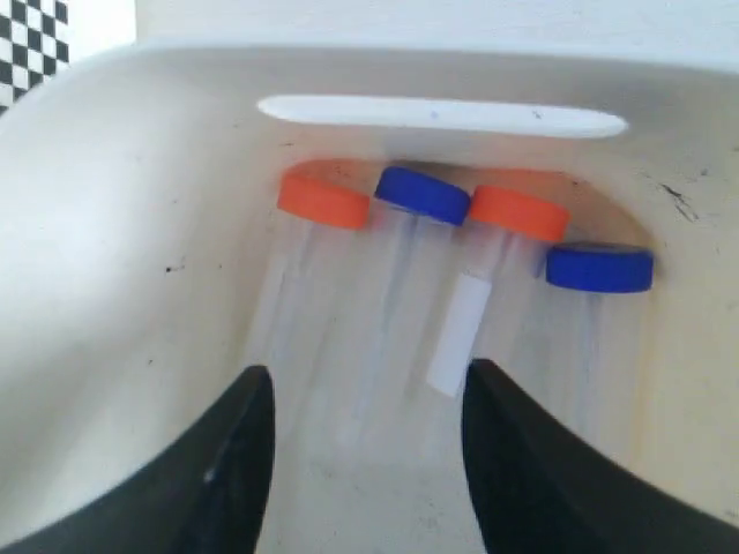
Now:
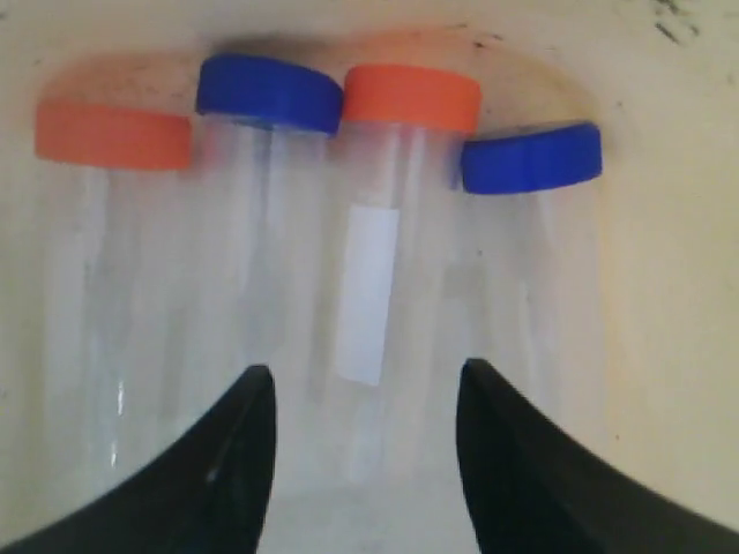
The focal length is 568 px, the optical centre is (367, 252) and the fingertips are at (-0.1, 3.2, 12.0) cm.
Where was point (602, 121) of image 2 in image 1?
[656, 252]
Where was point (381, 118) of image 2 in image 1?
[492, 222]
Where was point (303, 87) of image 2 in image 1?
[443, 195]
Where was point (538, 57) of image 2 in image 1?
[615, 199]
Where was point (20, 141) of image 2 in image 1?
[267, 195]
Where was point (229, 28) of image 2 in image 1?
[406, 151]
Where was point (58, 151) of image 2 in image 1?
[288, 206]
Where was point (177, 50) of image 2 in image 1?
[370, 158]
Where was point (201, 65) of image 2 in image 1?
[383, 169]
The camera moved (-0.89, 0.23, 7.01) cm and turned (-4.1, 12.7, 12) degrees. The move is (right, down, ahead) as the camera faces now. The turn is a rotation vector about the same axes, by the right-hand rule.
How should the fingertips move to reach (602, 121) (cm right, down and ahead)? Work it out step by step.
Match in image 1: (656, 252)
Lens distortion: small
Corrected for the turn = (656, 252) rotated by (4.1, -12.7, -12) degrees = (504, 170)
Parallax in x = 504 - 602 = -98 px
Pixels from centre = 504 - 367 = 137 px
Depth = (focal length * move right - pixels from centre * move ahead) / parallax = (568 * (-0.89) - 137 * 7.01) / (-98) = (-505.52 - 960.37) / (-98) = -1465.89 / (-98) = 15.0 cm
Right of the camera = (x - centre x) * depth / focal length = (602 - 367) * 15.0 / 568 = 6.2 cm
Down from the camera = (y - centre y) * depth / focal length = (121 - 252) * 15.0 / 568 = -3.5 cm
From the fingertips = (right, down, depth) - fingertips = (6.2, -3.5, 15.0) - (-0.1, 3.2, 12.0) = (6.3, -6.7, 3.0) cm
Between the fingers? no
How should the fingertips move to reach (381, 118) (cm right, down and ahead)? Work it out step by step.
Match in image 1: (492, 222)
Lens distortion: small
Corrected for the turn = (492, 222) rotated by (4.1, -12.7, -12) degrees = (352, 170)
Parallax in y = 170 - 118 = 52 px
Pixels from centre = 170 - 252 = -82 px
Depth = (focal length * move down - pixels from centre * move ahead) / parallax = (568 * 0.23 - (-82) * 7.01) / 52 = (130.64 - (-574.82)) / 52 = 705.46 / 52 = 13.6 cm
Right of the camera = (x - centre x) * depth / focal length = (381 - 367) * 13.6 / 568 = 0.3 cm
Down from the camera = (y - centre y) * depth / focal length = (118 - 252) * 13.6 / 568 = -3.2 cm
From the fingertips = (right, down, depth) - fingertips = (0.3, -3.2, 13.6) - (-0.1, 3.2, 12.0) = (0.4, -6.4, 1.6) cm
Between the fingers? no
